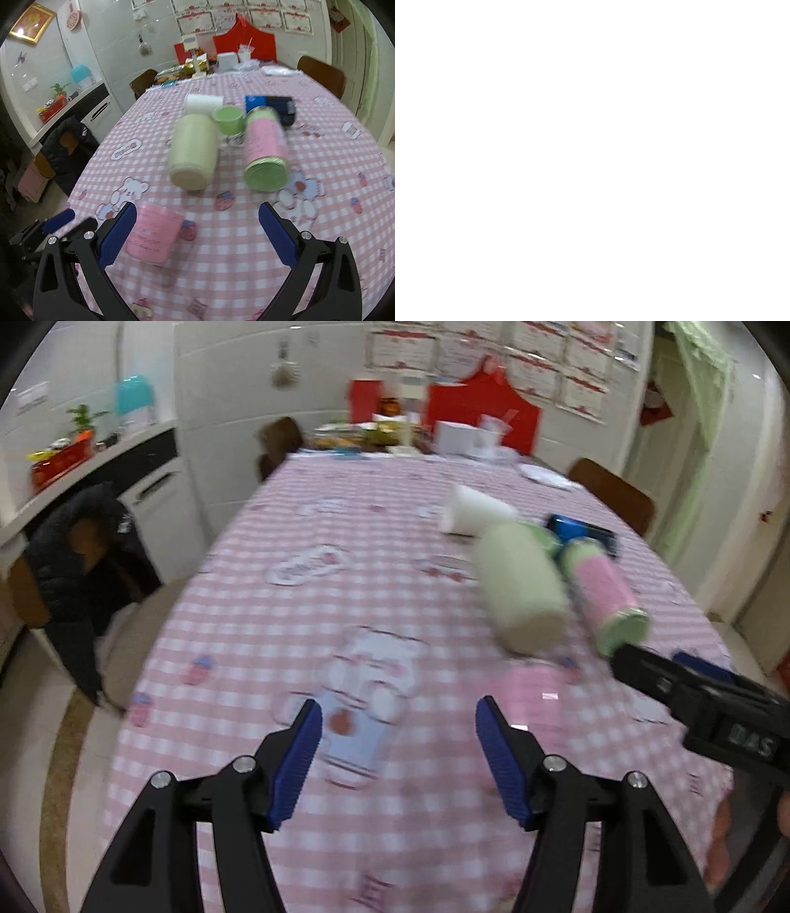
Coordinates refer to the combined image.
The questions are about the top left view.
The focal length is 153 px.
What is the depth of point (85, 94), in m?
0.96
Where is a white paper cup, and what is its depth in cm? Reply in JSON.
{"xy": [202, 104], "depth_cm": 33.1}
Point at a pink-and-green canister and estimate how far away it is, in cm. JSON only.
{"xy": [267, 148], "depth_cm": 17.6}
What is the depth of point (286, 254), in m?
0.06
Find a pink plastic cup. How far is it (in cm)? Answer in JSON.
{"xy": [154, 233], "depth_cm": 14.7}
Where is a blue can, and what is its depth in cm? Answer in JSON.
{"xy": [270, 106], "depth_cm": 26.1}
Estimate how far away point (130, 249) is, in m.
0.13
